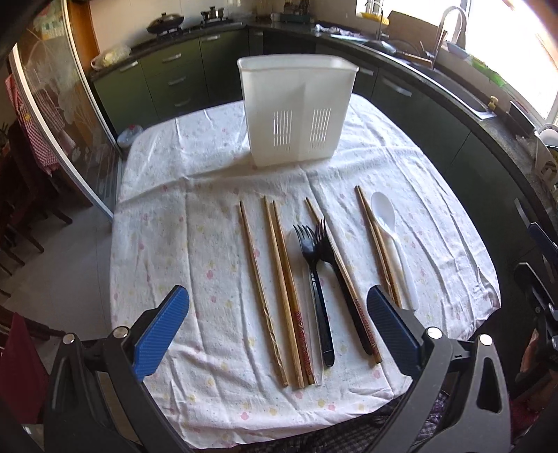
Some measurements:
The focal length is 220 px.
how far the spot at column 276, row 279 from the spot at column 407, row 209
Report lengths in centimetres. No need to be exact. 22cm
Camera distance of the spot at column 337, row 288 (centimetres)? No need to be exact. 23cm
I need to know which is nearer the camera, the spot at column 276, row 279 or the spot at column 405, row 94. the spot at column 276, row 279
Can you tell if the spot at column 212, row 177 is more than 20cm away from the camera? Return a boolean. true
